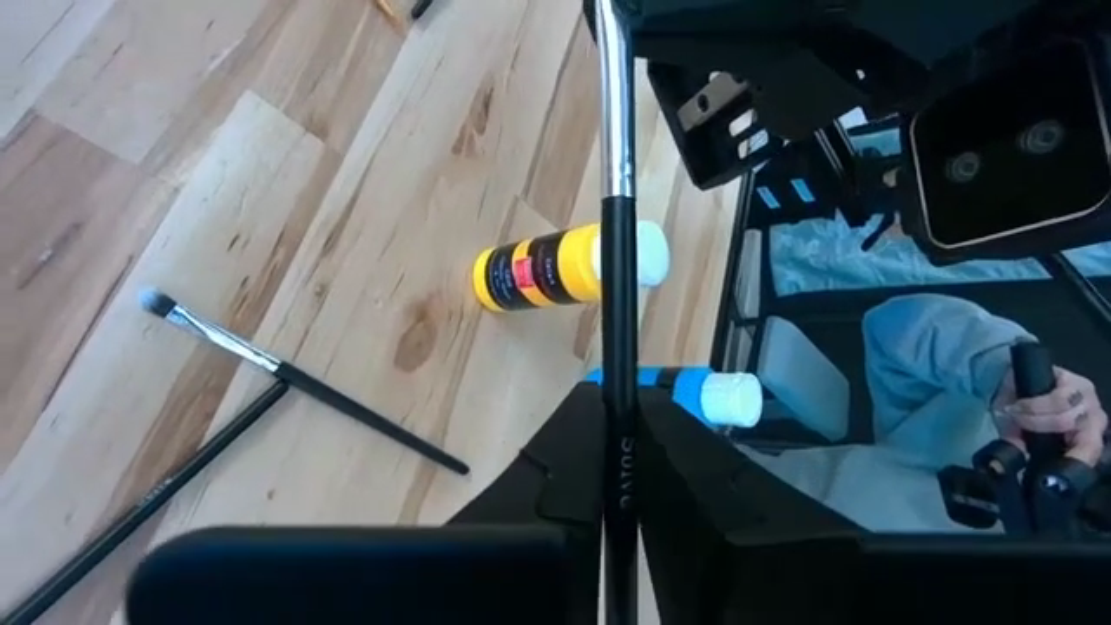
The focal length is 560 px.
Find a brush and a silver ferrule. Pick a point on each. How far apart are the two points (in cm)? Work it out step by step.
Brush: at (160, 304), depth: about 18.9 cm
Silver ferrule: at (618, 111), depth: about 10.1 cm
Offset in the image plane: about 15.0 cm
Depth offset = 18.9 - 10.1 = 8.8 cm
Straight-line distance = sqrt(offset in the image plane^2 + depth offset^2) = sqrt(15.0^2 + 8.8^2) = 17.4 cm
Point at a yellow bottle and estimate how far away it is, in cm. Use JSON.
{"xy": [539, 271], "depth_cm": 25.5}
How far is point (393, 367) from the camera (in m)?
0.253
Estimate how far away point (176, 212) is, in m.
0.196
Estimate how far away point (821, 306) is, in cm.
225.5
